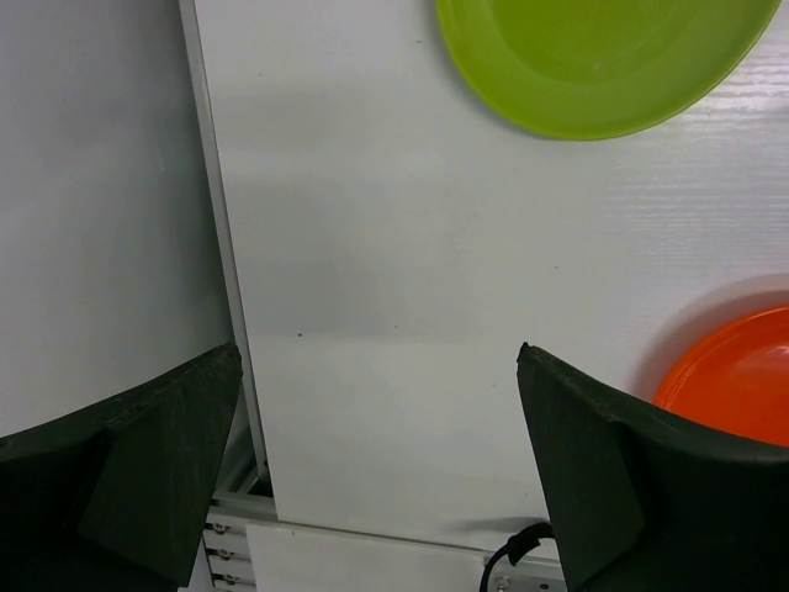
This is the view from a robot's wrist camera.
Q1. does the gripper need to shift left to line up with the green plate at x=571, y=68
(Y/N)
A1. N.

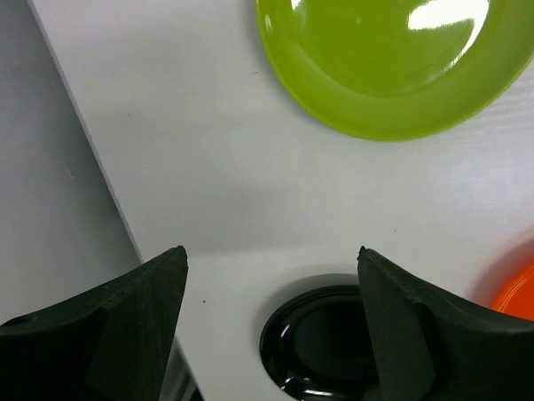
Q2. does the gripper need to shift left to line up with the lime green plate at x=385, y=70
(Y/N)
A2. N.

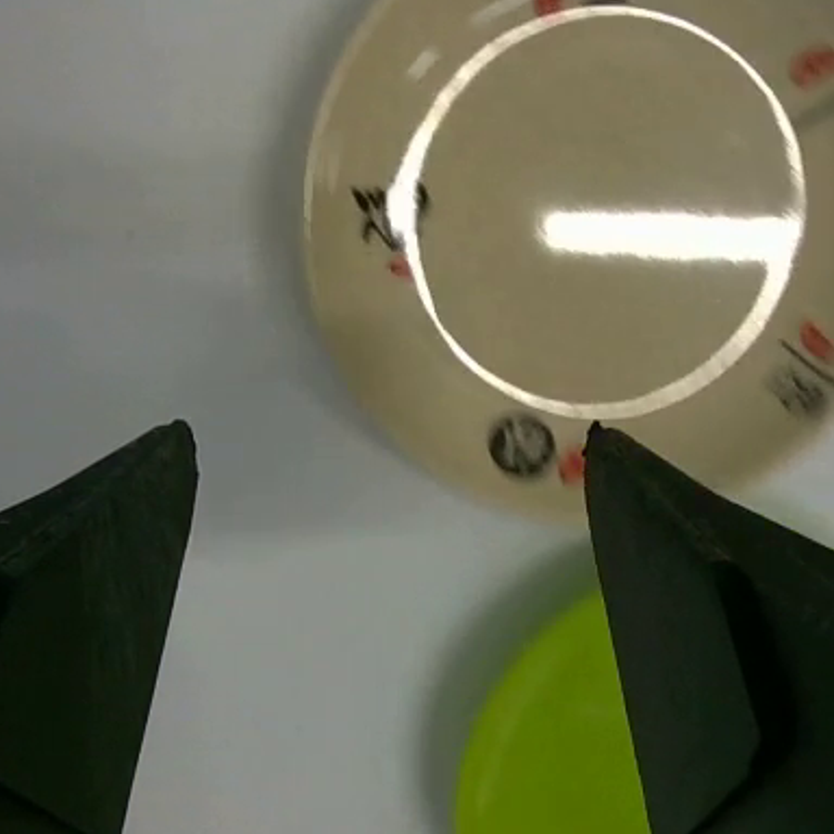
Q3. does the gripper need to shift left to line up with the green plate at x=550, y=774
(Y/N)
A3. N.

